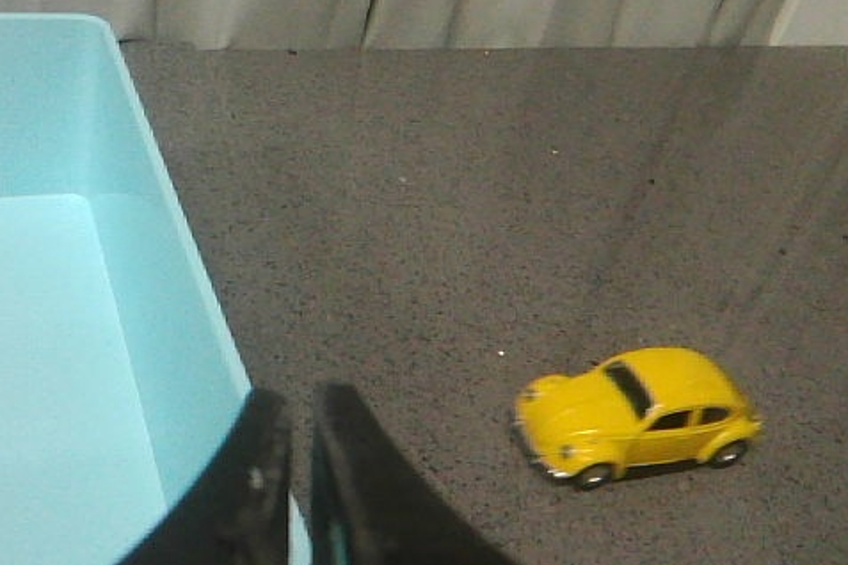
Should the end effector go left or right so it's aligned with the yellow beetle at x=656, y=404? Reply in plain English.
The answer is right.
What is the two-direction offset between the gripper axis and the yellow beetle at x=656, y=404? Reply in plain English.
It's 5.9 inches right and 4.5 inches down in the gripper's frame.
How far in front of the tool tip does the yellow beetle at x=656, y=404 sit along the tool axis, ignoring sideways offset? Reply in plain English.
8.4 inches forward.
